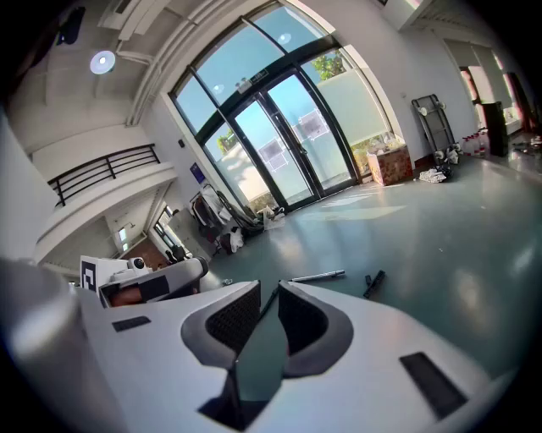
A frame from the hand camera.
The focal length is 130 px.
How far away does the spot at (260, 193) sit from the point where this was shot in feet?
9.4 ft
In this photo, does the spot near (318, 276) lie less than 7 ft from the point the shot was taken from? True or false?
true
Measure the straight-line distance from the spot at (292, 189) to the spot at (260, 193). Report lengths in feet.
2.4 ft
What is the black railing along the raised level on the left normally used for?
Keeping people from falling
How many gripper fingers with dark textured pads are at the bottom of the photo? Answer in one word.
Two
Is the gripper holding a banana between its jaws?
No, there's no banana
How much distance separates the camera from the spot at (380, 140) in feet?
5.5 ft
